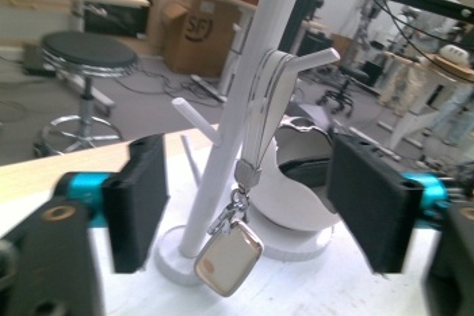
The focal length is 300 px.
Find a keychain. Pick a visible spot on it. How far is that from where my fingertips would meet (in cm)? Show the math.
Where the fingertips would meet: pixel (247, 172), depth ≈ 11.4 cm
Keychain: pixel (230, 252), depth ≈ 21.7 cm
Ahead = object depth - fingertip depth = 21.7 - 11.4 = 10.3 cm
Right of the fingertips ≈ -0.3 cm
Down from the fingertips ≈ 6.6 cm
Total distance = √(ahead² + right² + down²) = √(10.3² + (-0.3)² + 6.6²) = 12.2 cm
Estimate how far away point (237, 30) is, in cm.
241.9
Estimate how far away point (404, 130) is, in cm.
250.7
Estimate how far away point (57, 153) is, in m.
1.20
